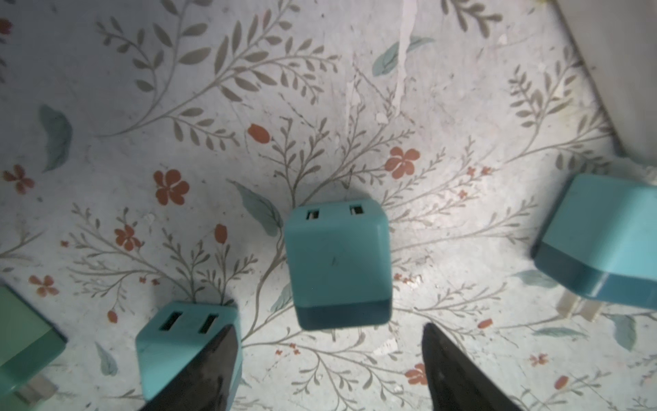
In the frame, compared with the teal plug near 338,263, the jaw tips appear lower.
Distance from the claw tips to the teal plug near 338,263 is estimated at 0.031 m.
